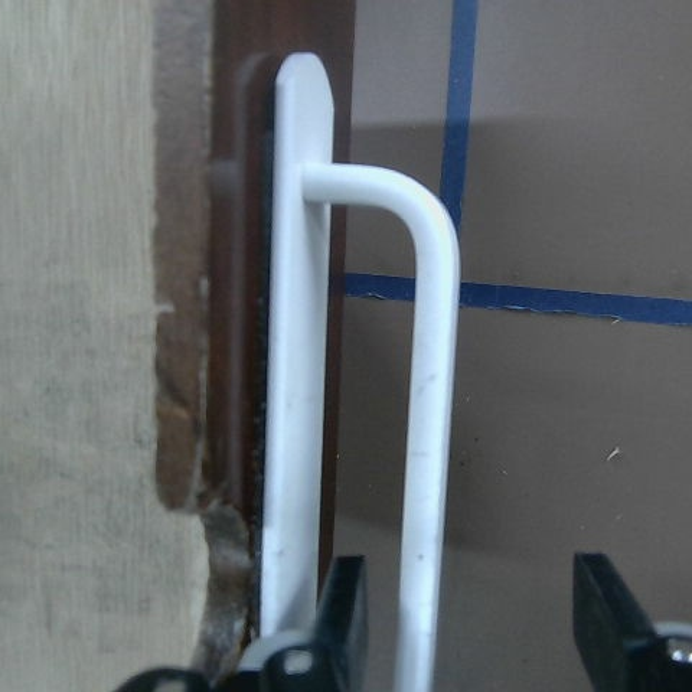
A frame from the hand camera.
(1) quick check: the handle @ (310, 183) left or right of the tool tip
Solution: Hmm, left.
